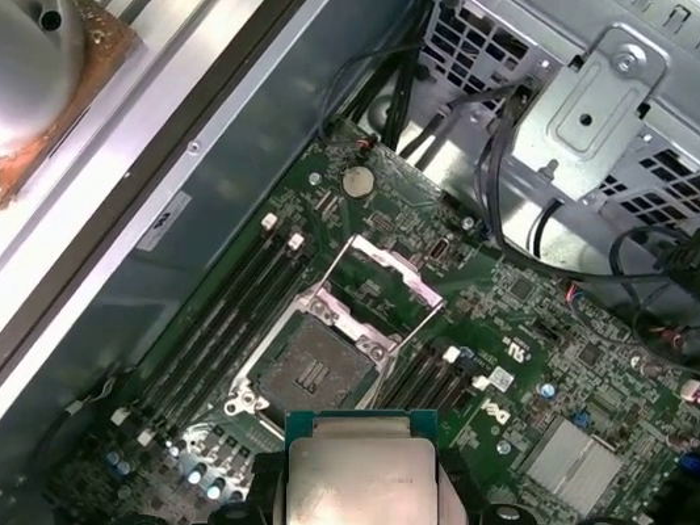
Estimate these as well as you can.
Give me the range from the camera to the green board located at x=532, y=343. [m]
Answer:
0.329 m
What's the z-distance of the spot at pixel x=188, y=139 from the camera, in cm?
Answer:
18.1 cm
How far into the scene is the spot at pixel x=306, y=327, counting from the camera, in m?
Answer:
0.322 m
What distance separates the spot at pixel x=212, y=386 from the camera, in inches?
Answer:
12.5 in
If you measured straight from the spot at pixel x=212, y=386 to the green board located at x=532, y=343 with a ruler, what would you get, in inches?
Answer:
7.9 in
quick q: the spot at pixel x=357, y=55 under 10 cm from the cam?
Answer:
no
